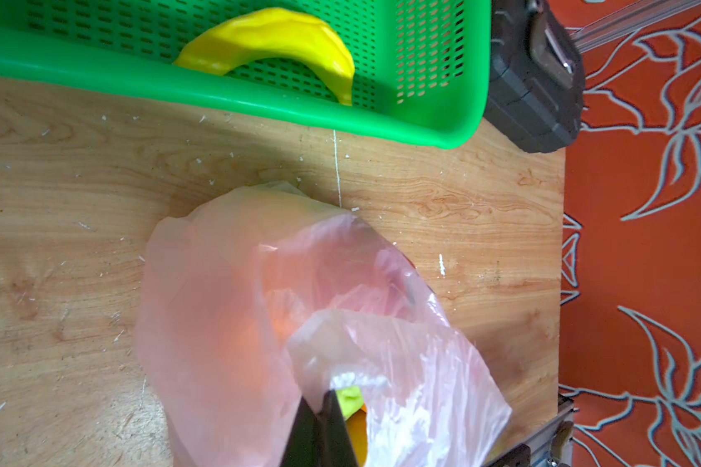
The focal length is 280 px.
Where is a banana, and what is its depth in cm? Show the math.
Location: (273, 32)
Edges: (204, 31), (354, 66)
Size in pixels = sqrt((354 - 204)**2 + (66 - 31)**2) = 154 px
Physical size ~ 12.6 cm
Depth = focal length * physical size / size in pixels = 280 * 12.6 / 154 = 22.9 cm
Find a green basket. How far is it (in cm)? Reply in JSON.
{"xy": [434, 71], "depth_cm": 27.2}
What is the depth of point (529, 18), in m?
0.342
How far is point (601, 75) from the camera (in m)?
0.577
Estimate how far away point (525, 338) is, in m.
0.492
